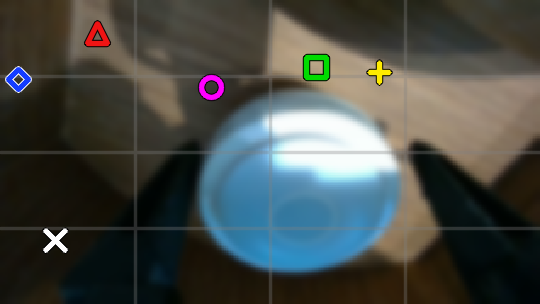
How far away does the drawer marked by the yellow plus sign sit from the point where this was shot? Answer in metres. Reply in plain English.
The depth is 0.134 meters.
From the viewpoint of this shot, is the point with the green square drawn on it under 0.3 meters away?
yes
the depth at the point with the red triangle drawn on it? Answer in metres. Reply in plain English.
Roughly 0.124 meters.
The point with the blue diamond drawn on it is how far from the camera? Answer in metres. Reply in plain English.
0.106 meters from the camera.
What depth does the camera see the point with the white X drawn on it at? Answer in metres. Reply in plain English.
It's roughly 0.122 meters from the lens.
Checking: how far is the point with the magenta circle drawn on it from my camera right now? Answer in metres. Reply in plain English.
0.137 meters or so.
